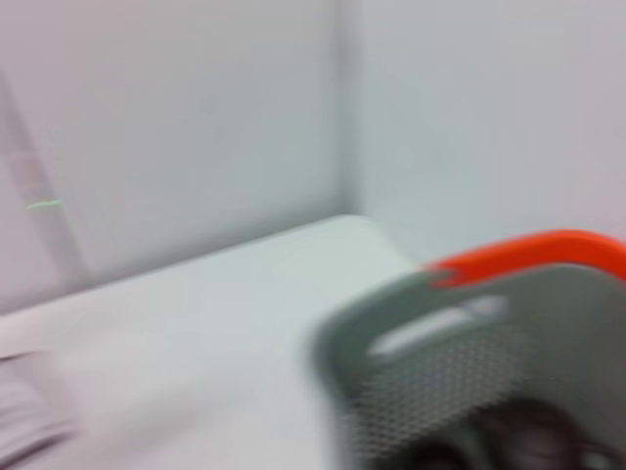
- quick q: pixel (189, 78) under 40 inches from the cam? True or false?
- true
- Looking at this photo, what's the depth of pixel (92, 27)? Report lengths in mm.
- 532 millimeters
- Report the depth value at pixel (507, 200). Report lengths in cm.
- 57.0 centimeters
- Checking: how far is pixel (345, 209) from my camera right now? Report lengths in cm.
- 79.6 centimeters
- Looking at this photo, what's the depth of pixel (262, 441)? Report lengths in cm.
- 51.6 centimeters
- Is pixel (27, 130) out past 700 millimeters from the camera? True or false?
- false
